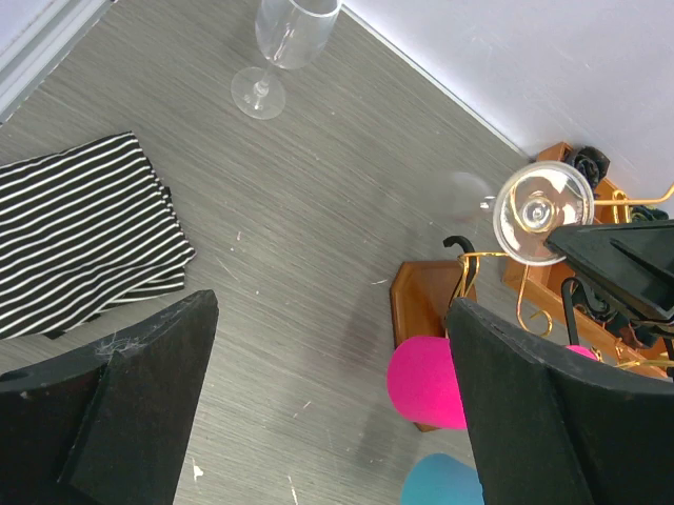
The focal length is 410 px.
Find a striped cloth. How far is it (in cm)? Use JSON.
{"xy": [95, 242], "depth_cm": 39.1}
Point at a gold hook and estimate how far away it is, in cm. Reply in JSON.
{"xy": [524, 274], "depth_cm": 59.0}
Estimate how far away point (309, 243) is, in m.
0.50
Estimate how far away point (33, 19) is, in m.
0.42
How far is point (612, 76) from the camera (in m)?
0.55
